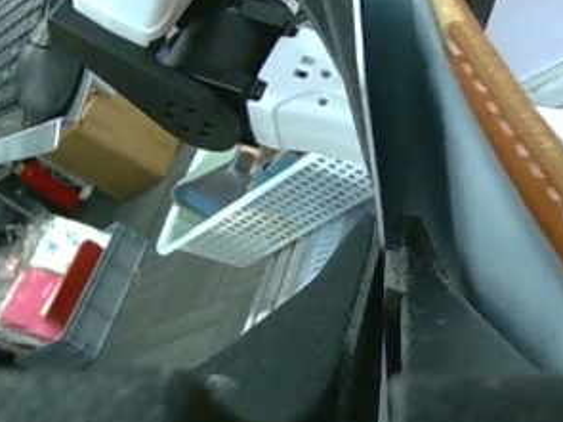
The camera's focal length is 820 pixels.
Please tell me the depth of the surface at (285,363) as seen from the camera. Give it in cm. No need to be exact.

8

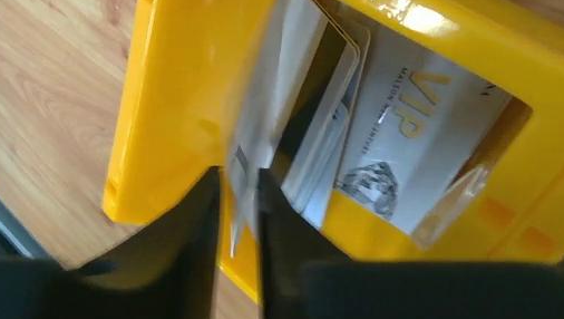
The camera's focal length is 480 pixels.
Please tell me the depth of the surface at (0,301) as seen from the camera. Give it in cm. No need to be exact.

3

